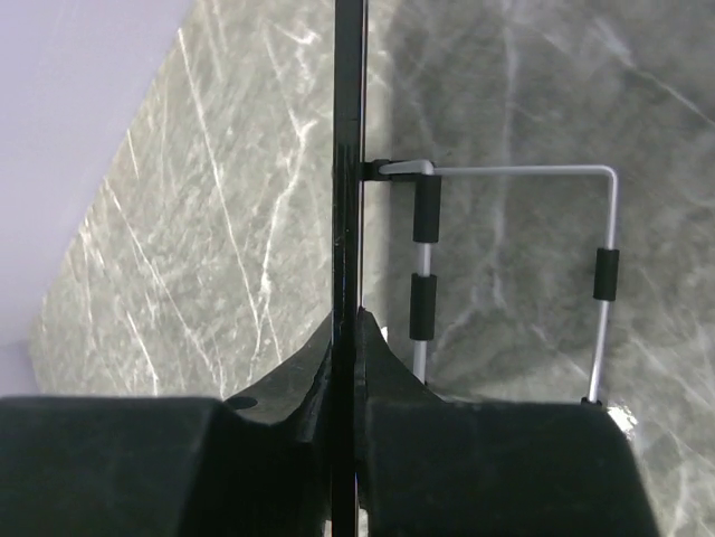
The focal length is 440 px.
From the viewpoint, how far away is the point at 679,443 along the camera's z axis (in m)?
0.221

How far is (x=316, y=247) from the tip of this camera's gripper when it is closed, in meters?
0.213

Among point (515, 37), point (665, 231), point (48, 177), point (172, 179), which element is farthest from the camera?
point (48, 177)

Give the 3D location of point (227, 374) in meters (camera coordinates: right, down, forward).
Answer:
(-0.145, 0.112, 0.455)

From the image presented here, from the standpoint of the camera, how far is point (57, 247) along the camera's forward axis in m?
0.674

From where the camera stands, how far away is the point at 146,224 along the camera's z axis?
521 millimetres

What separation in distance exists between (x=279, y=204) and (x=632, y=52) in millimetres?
268

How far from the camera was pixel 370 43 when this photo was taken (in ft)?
0.993

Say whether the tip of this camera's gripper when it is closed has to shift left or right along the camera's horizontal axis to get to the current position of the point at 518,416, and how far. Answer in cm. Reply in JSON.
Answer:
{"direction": "right", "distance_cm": 1.7}

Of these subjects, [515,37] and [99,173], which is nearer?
[515,37]

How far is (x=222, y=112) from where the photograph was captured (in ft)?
1.345

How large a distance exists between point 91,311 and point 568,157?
2.241ft

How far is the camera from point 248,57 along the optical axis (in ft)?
1.245

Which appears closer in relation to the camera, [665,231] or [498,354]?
[665,231]

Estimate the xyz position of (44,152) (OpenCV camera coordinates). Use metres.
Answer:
(-0.374, -0.132, 0.504)

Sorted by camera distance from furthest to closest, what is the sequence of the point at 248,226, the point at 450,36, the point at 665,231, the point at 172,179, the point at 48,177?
the point at 48,177
the point at 172,179
the point at 248,226
the point at 450,36
the point at 665,231

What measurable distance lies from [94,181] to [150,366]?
10.14 inches

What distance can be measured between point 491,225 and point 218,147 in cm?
28.1

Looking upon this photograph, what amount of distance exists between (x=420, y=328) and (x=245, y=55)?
0.281m

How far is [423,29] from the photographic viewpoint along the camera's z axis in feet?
0.913

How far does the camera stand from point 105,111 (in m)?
0.491

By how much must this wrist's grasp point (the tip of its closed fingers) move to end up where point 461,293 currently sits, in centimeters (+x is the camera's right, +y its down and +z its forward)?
(6.7, -0.1, 13.5)

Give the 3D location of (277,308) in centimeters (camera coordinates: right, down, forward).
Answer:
(-8.0, 3.8, 39.5)

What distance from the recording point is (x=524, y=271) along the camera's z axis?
0.847 ft

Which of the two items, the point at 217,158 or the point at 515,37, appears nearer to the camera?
the point at 515,37

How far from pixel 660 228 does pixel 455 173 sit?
11.6 cm

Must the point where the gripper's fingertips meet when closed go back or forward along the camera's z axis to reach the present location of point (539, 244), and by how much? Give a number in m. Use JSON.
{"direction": "forward", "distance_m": 0.102}
